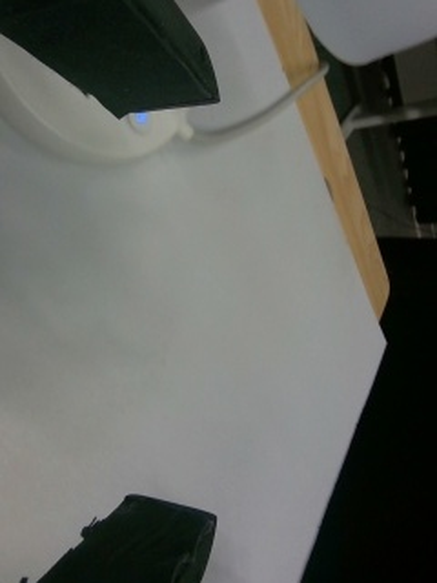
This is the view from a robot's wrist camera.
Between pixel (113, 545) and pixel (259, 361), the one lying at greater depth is pixel (259, 361).
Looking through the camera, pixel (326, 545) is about 71.5 centimeters away.
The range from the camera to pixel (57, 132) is 16.3 centimeters.
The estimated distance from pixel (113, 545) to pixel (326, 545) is 77.9 centimeters.
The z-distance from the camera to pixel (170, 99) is 8.3 centimeters.
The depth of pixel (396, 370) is 92.9 centimeters.
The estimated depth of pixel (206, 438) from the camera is 30.2 centimeters.
